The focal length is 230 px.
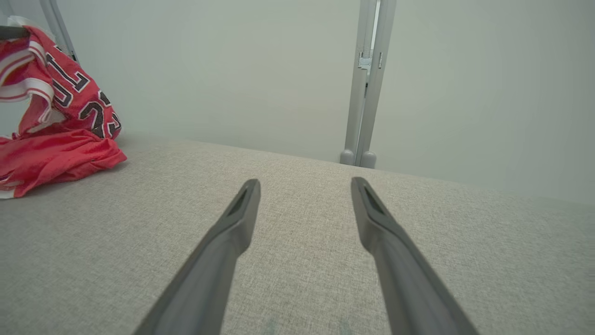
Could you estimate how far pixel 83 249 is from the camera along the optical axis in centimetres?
20.4

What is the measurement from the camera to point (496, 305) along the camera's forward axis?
165 mm

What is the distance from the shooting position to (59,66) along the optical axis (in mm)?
298

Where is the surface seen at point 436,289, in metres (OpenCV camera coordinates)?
(0.037, 0.033, 0.060)

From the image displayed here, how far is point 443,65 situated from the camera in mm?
490

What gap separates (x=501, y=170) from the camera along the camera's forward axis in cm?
55.4

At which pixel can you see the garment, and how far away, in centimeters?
[55, 135], 31.1 centimeters

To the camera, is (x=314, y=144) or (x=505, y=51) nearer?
(x=505, y=51)

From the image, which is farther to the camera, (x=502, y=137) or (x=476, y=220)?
(x=502, y=137)

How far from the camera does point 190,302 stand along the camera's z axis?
0.06 metres

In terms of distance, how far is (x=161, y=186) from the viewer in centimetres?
28.9

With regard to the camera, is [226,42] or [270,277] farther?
[226,42]

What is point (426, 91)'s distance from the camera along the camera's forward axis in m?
0.53

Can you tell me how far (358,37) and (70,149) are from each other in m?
0.57

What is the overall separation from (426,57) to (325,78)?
22.6 centimetres

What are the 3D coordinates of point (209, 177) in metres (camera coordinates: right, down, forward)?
(-0.118, 0.015, 0.309)

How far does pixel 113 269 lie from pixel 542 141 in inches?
31.08

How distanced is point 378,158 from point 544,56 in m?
0.39
